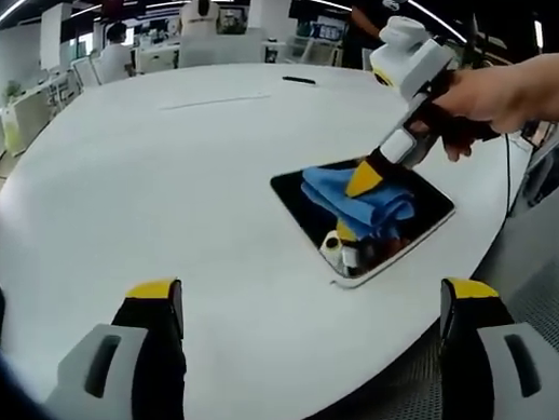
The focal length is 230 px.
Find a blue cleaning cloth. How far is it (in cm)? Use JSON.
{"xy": [370, 214], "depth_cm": 22.8}
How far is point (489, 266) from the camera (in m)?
0.221
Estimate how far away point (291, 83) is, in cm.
82.3
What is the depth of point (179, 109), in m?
0.515
